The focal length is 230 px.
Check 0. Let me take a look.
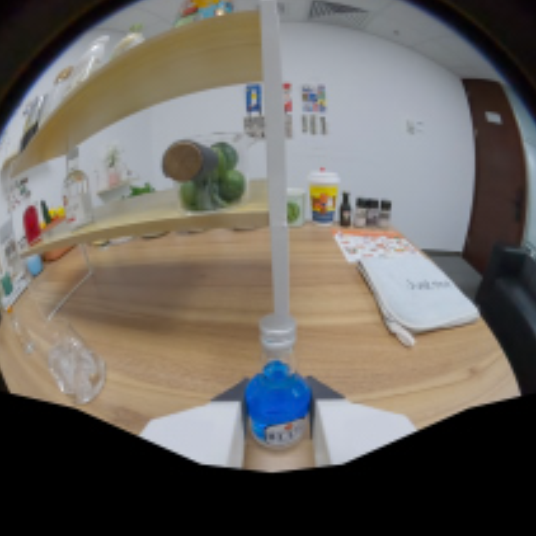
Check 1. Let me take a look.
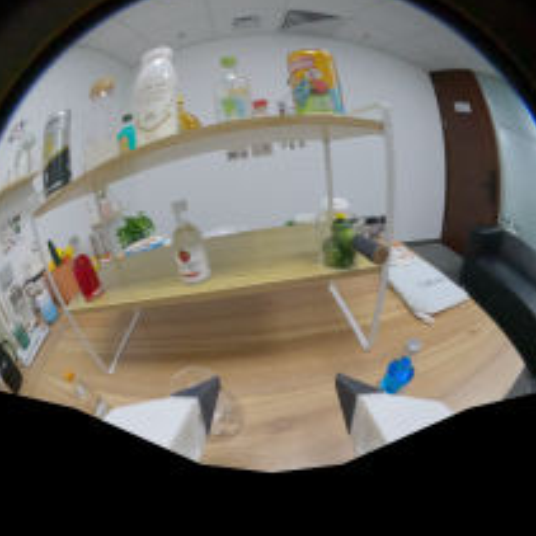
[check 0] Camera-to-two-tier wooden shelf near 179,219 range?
14.7 cm from the camera.

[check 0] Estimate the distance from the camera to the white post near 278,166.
The white post near 278,166 sits about 12.3 cm away.

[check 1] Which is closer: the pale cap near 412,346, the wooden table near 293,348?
The pale cap.

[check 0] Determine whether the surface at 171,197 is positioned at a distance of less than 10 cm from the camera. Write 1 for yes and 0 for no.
0

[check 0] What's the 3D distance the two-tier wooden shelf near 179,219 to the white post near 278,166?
Looks like 7.8 cm.

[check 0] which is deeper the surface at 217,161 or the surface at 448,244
The surface at 448,244, I'd say.

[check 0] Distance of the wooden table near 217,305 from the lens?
It's about 31.3 cm away.

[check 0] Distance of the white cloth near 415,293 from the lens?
Around 27.9 cm.

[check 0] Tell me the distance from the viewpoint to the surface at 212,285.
Somewhere near 36.0 cm.

